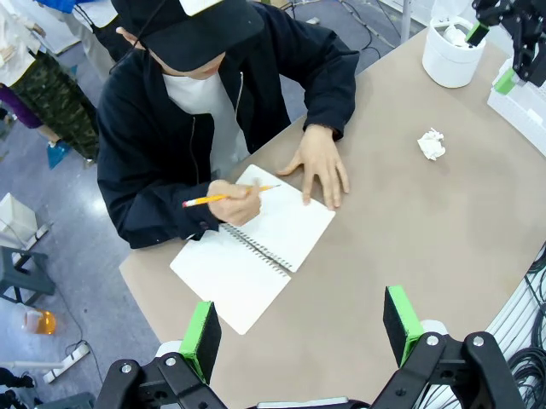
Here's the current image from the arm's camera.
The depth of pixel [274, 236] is 588 millimeters.
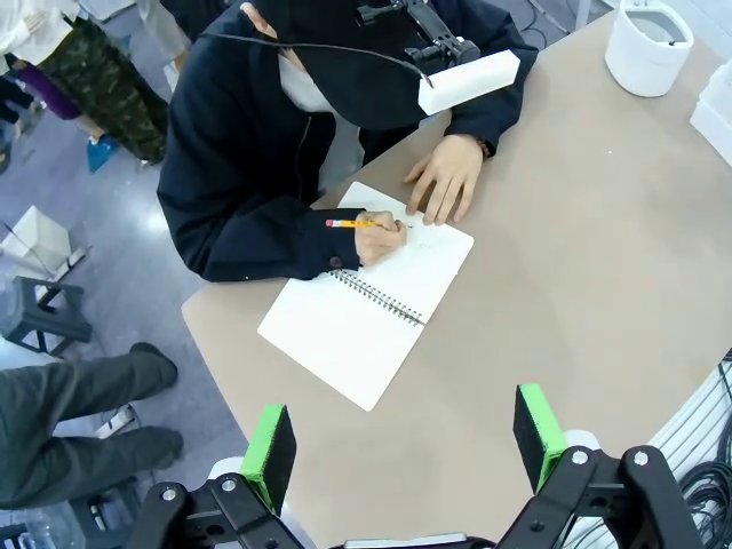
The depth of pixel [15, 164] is 2308 millimeters.
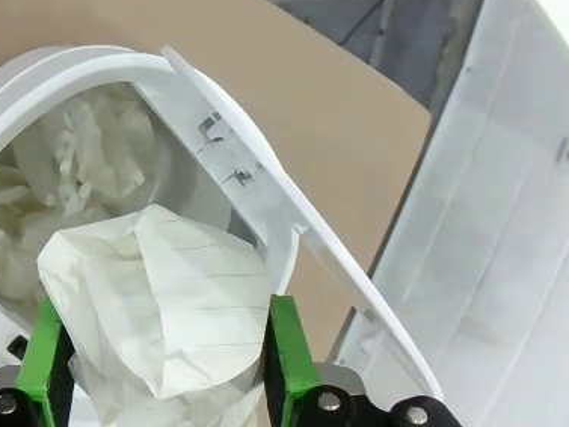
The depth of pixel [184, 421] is 126 millimeters.
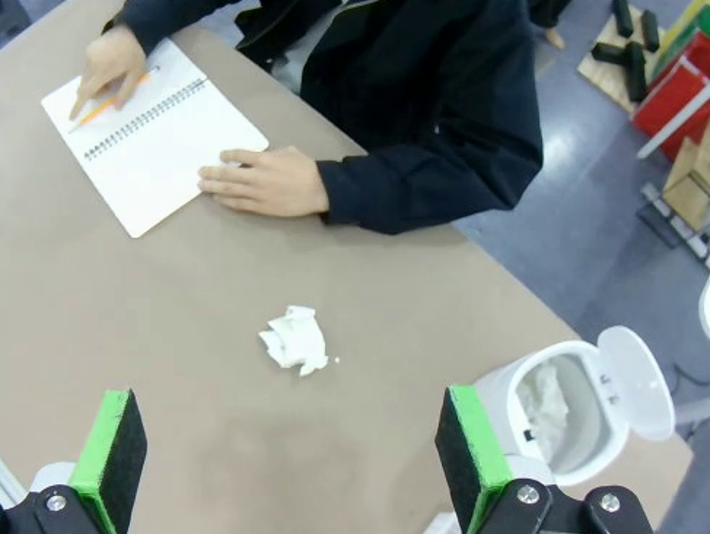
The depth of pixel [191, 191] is 630 millimeters.
